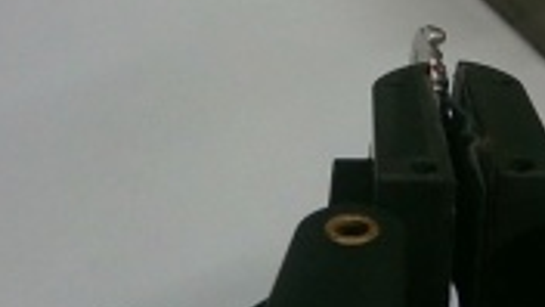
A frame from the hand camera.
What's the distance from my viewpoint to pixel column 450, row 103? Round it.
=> Roughly 10 centimeters from the viewpoint.
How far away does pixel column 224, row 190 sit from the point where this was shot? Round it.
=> The camera is 26 centimeters from pixel column 224, row 190.
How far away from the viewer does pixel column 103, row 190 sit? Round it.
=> I'd estimate 26 centimeters.
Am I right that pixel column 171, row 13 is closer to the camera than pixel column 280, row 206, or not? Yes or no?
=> No
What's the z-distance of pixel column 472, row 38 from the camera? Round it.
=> It's 30 centimeters away.
